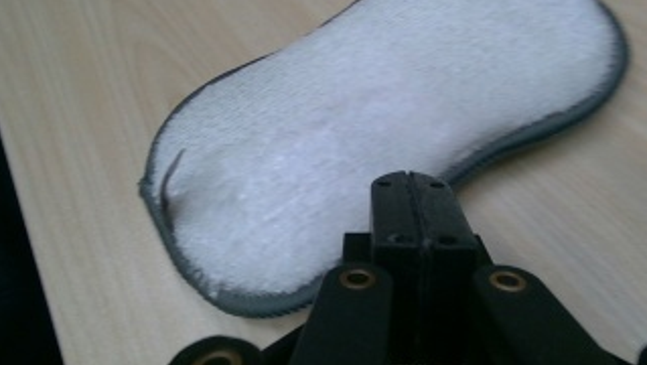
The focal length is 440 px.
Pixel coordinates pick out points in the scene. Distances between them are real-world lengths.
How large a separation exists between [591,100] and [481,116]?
3.3cm

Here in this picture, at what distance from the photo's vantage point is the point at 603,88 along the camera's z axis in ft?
0.421

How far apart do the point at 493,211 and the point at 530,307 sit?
0.253ft

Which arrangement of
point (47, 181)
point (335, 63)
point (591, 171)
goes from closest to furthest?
point (591, 171)
point (335, 63)
point (47, 181)

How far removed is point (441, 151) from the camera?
5.27 inches

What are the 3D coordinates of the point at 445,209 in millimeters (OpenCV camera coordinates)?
(24, 5, 84)

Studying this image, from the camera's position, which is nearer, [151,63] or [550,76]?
[550,76]

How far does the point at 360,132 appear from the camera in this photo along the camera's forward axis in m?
0.143

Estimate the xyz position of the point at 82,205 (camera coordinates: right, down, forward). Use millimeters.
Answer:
(-89, 9, 172)

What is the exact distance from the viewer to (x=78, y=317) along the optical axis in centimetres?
15.0

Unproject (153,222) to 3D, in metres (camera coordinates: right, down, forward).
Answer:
(-0.056, 0.013, 0.152)

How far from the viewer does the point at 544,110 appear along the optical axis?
130 mm

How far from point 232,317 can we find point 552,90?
0.122 meters

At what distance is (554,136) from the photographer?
0.140 m

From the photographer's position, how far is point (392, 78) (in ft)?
0.489

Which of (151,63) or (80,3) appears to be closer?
(151,63)

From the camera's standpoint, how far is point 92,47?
21.6 centimetres

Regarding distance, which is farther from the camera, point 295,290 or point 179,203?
point 179,203

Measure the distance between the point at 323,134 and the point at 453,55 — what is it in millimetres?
52

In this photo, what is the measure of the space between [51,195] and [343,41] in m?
0.126

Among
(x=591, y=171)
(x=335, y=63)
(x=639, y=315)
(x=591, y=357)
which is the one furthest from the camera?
(x=335, y=63)

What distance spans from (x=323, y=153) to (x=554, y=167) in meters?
0.074

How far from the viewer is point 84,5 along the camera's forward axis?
0.767ft
